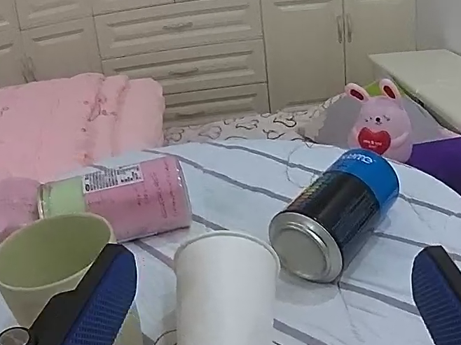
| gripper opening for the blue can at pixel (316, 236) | 5.9 centimeters. |
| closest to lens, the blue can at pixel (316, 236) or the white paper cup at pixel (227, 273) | The white paper cup. |
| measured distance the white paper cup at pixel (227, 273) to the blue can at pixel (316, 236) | 7.5 centimeters. |
